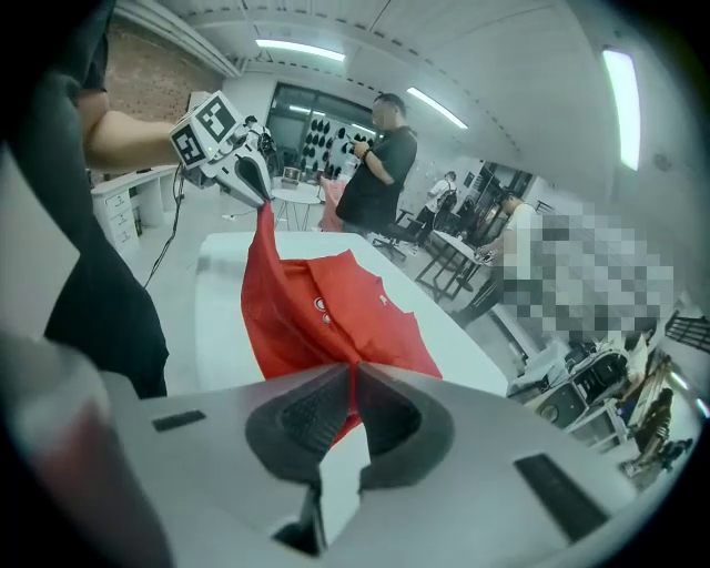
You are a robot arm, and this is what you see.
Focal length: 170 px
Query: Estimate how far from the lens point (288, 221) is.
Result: About 2.514 metres.
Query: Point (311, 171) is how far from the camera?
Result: About 3.650 metres.
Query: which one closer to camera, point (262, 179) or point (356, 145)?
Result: Point (262, 179).
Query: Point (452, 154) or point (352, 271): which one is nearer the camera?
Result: Point (352, 271).
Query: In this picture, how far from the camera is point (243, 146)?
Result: About 0.203 metres.
